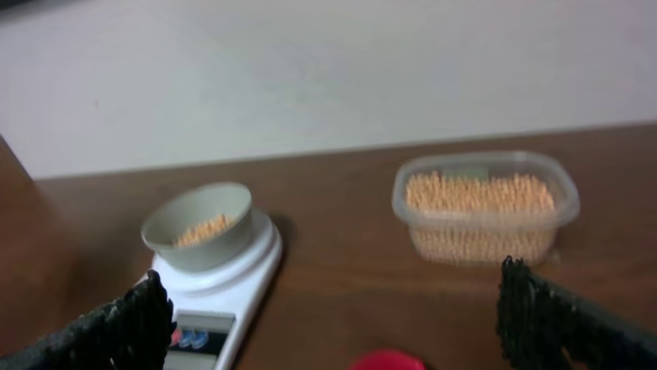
1. What's the distance to the point at (612, 117) from the camera position?
A: 830 mm
B: 530 mm
B
2. I want the depth gap: how far behind the point at (228, 280) is the point at (83, 175)?
A: 363 mm
B: 516 mm
B
3. Given the point at (561, 356) and the point at (85, 94), return the one closer to the camera.
A: the point at (85, 94)
B: the point at (561, 356)
B
